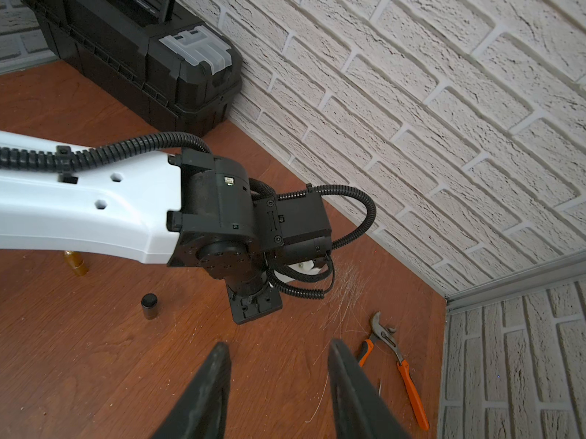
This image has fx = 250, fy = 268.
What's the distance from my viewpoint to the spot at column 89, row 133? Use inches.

19.4

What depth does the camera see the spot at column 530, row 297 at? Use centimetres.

56.0

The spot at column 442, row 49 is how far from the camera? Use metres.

0.423

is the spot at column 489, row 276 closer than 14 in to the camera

no

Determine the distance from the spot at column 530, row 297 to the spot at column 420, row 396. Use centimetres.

31.5

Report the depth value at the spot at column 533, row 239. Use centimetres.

53.2

